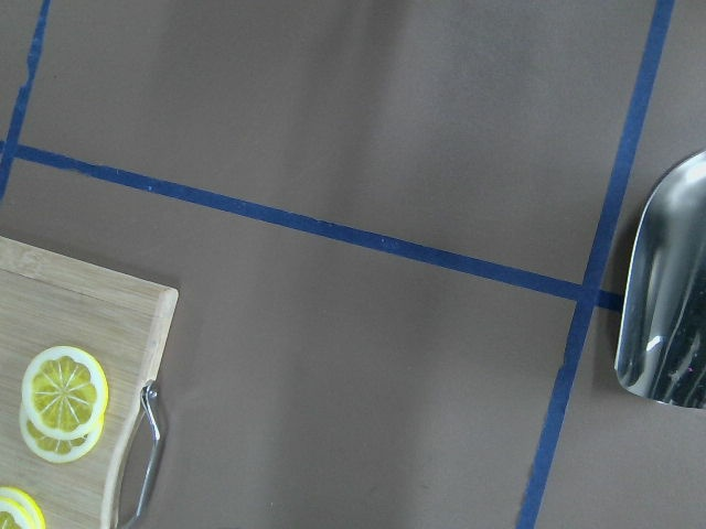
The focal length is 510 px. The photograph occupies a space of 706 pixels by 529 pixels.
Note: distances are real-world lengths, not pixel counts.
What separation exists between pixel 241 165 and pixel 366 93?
0.095 metres

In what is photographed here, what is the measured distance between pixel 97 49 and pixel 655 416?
0.434m

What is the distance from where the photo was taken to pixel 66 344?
0.334 meters

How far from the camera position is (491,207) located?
31.5cm

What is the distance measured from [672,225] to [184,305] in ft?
0.986

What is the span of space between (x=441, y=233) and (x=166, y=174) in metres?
0.189

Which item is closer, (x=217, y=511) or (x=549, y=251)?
(x=549, y=251)

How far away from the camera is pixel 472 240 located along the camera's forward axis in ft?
1.038

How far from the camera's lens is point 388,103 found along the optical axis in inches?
12.84

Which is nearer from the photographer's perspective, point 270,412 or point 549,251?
point 549,251

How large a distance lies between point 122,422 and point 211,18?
27.5cm

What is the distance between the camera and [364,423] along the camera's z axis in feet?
1.060

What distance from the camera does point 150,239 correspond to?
0.347 metres

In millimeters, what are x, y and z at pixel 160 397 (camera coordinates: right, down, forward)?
(-130, 90, 342)

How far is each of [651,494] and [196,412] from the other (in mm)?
284

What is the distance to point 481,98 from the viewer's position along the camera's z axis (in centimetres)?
31.8

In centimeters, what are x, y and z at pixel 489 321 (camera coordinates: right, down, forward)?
(8.3, 3.6, 31.4)

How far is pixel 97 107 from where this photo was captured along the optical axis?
1.165ft

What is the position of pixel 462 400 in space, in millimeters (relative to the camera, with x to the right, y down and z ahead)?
(67, 85, 315)

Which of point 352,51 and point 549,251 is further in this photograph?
point 352,51

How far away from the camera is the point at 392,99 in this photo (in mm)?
326
